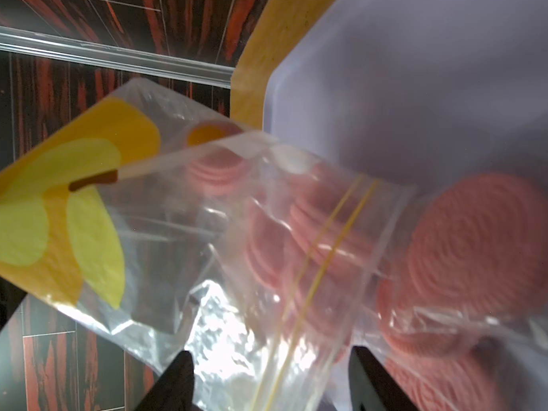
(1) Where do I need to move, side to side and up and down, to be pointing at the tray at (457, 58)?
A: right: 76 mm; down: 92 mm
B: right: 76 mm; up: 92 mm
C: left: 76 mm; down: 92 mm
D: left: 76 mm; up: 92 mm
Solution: B
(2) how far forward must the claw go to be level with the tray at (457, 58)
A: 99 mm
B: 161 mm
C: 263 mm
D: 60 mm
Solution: D
